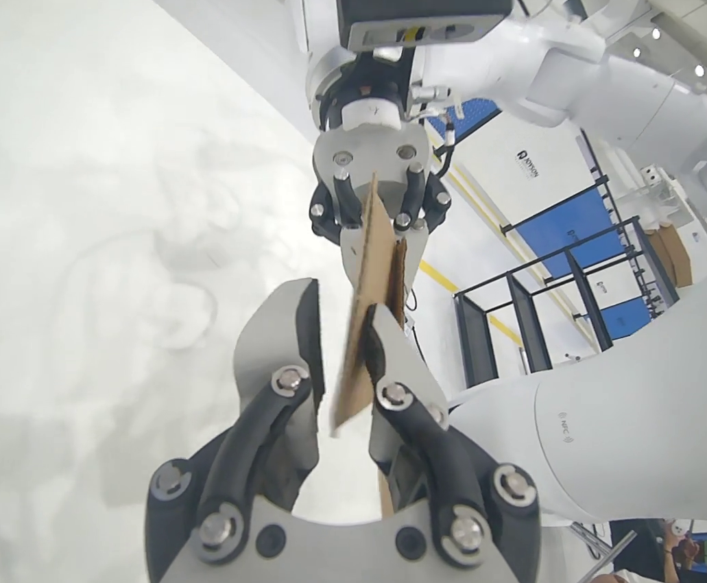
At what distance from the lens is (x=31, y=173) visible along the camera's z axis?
0.252 m

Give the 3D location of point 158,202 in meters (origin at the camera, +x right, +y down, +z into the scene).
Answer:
(-0.202, -0.092, 0.333)

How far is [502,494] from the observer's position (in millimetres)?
67

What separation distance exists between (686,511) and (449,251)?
91.15 inches

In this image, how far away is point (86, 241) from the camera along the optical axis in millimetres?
266

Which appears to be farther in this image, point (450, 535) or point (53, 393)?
point (53, 393)

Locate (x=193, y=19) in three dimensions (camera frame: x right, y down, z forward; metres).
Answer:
(-0.762, -1.299, 1.528)

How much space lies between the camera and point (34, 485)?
182mm

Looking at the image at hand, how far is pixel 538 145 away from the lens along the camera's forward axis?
309.0 centimetres

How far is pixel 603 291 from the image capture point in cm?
336.1

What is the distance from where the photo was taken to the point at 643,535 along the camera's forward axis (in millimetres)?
1590

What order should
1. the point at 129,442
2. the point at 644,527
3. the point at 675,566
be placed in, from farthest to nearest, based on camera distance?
the point at 644,527
the point at 675,566
the point at 129,442

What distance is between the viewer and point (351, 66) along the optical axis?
0.698 feet

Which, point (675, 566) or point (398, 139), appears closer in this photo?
point (398, 139)

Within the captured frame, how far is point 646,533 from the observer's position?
158.1 centimetres

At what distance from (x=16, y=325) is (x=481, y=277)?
289.0 cm

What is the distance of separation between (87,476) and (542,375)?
1.835 ft

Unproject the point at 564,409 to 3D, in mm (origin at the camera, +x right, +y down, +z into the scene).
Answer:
(277, 154, 421)

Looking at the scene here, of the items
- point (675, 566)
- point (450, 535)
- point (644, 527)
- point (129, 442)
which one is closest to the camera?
point (450, 535)

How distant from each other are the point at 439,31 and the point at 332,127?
10.2cm

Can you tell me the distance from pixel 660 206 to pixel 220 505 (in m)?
5.571

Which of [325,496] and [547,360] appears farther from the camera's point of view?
[547,360]

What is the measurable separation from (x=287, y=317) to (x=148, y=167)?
337 mm
